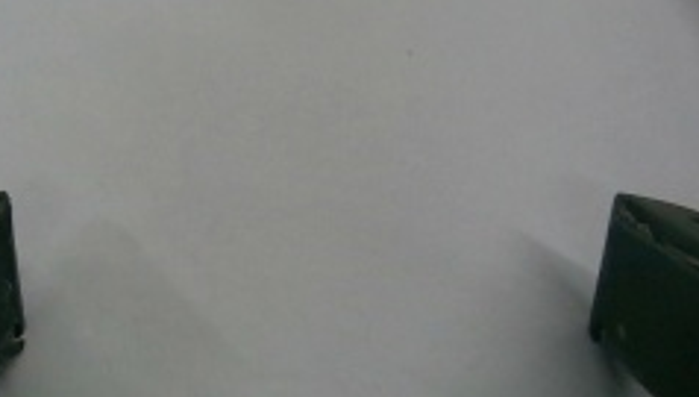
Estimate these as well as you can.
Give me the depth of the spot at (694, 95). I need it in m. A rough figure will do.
0.13 m
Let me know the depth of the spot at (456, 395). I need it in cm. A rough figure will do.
10 cm
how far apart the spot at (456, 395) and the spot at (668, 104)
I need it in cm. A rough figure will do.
7 cm
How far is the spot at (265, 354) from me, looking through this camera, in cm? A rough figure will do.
10 cm
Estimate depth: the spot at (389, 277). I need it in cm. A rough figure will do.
11 cm
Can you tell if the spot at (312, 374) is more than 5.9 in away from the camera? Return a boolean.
false
